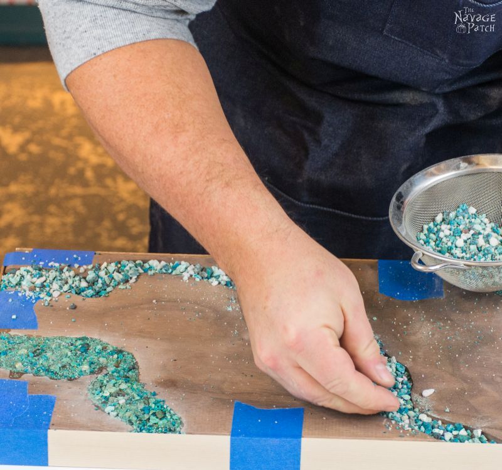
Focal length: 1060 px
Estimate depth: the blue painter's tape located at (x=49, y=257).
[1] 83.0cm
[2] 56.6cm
1
